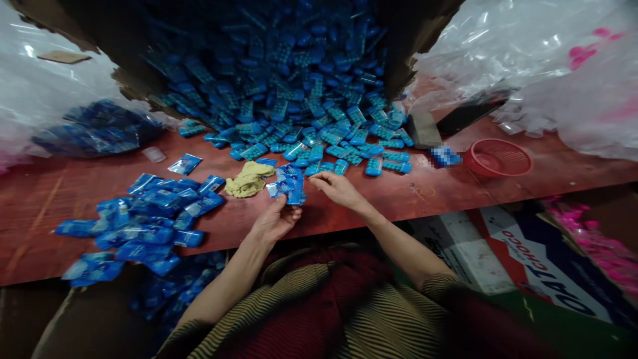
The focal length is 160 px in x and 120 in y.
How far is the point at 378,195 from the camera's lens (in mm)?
380

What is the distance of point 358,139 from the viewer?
1.385 ft

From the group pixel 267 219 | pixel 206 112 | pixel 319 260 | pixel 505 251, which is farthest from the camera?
pixel 505 251

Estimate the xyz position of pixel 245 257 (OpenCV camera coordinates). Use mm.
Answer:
(-112, 166, 256)

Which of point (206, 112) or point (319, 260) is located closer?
point (319, 260)

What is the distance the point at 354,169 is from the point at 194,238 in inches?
16.30

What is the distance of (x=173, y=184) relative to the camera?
364 mm

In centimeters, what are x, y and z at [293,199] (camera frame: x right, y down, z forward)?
(-3.8, 4.7, 28.7)

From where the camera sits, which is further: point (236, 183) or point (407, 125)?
point (407, 125)

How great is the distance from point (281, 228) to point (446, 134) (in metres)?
0.554

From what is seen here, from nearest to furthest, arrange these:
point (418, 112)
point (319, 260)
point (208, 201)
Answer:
point (319, 260) < point (208, 201) < point (418, 112)

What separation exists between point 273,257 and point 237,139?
431 mm

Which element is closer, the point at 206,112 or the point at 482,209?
the point at 206,112

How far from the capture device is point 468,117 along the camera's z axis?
0.415m

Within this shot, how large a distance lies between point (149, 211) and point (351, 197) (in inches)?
16.19

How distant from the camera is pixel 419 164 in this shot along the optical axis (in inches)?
16.73

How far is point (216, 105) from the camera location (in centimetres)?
38.4

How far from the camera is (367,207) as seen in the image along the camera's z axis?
26.7cm

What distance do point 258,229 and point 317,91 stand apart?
17.92 inches

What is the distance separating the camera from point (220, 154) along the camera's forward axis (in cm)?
43.6

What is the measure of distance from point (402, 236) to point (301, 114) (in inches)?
17.74

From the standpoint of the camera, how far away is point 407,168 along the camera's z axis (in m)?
0.401

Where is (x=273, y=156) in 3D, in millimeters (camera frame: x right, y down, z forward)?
(-112, -86, 433)
